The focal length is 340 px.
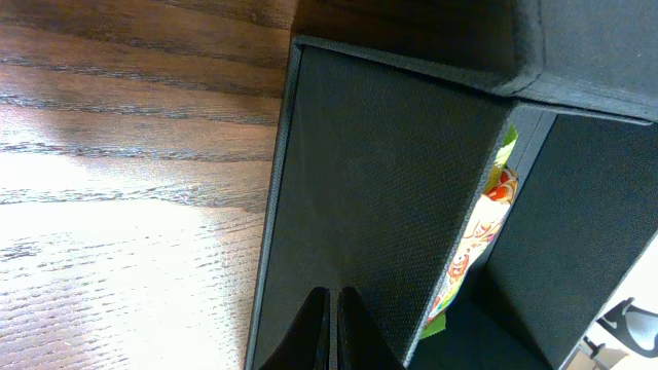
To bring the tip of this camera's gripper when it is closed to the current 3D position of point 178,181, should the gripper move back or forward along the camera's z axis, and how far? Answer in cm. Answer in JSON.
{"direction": "forward", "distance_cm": 2.0}

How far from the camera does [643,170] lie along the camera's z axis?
0.606ft

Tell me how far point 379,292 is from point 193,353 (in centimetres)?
11.5

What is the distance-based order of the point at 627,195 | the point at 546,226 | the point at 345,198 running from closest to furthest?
the point at 345,198 → the point at 627,195 → the point at 546,226

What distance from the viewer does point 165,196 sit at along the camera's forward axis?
115 mm

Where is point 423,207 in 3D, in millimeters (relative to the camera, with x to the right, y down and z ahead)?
(20, 5, 74)

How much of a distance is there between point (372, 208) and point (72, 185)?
0.09 metres

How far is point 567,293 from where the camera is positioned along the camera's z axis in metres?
0.22

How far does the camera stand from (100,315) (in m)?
0.12

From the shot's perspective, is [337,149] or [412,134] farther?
[337,149]

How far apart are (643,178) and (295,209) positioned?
0.649 feet

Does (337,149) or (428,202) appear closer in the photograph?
(428,202)

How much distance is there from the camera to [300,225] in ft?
0.40

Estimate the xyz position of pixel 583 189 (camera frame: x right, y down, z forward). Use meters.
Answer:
(0.161, 0.003, 0.211)

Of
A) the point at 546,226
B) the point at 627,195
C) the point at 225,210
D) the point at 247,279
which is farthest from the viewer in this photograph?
the point at 546,226

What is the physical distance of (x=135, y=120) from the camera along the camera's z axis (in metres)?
0.10

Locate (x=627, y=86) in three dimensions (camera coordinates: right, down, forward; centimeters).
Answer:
(6.2, -2.1, 6.9)

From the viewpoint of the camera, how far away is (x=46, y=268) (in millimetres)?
106

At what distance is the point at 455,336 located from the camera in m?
0.25

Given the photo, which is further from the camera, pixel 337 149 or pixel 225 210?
pixel 225 210

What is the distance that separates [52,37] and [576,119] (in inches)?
10.32

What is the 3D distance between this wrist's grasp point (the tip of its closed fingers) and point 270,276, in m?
0.06

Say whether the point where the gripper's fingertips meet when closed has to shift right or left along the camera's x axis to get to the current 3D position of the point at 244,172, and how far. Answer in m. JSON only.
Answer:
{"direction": "left", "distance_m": 0.032}

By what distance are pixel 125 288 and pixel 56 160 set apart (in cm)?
5.4

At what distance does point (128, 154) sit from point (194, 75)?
0.03 meters

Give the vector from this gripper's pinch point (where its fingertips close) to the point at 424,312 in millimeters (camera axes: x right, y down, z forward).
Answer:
(22, -4, -19)

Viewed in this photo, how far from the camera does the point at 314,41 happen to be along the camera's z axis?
0.10 metres
